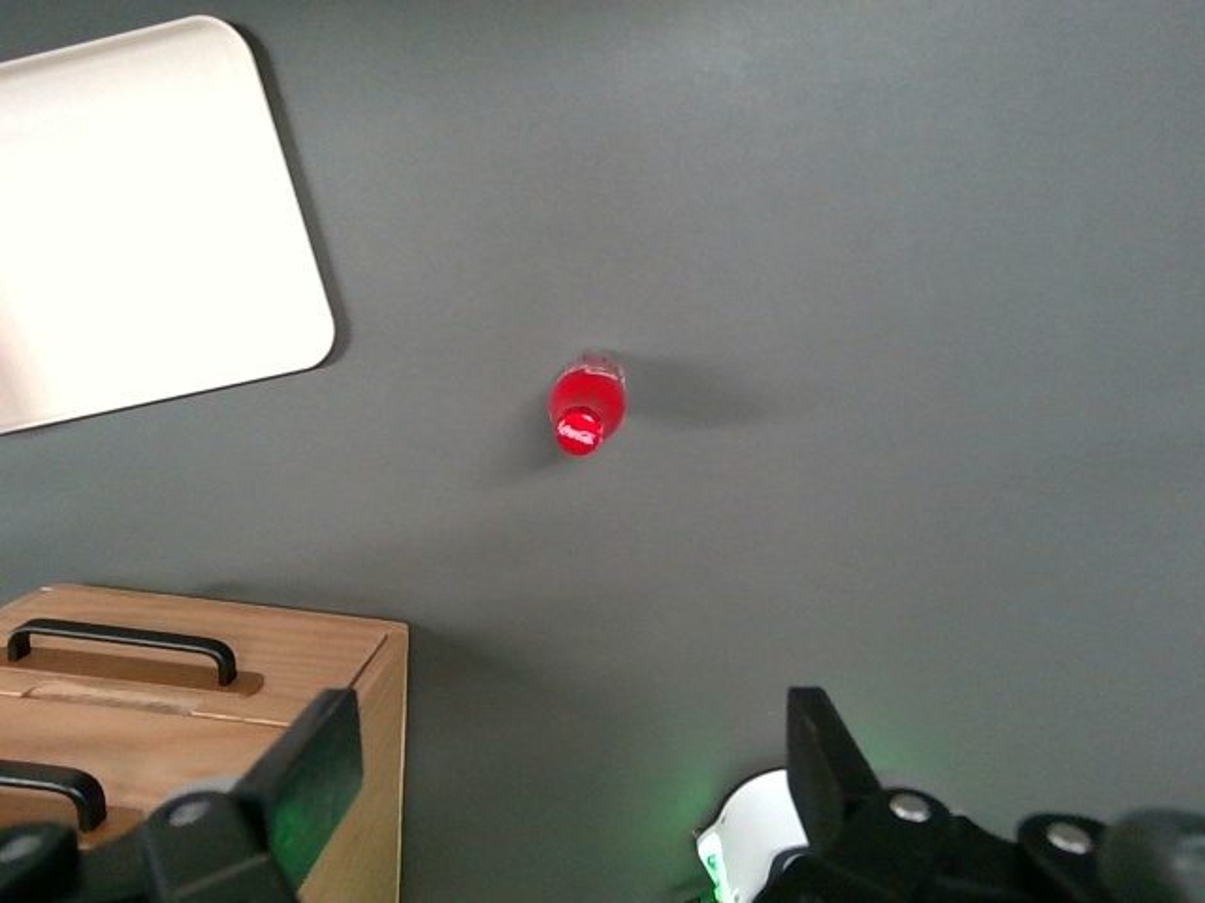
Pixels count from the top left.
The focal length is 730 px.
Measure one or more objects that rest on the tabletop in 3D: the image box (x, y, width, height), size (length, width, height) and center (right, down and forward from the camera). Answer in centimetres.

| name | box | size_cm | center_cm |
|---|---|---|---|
| red bottle | [550, 354, 75, 101] | [4.7, 4.0, 17.9] | [-0.8, -4.3, 51.0] |

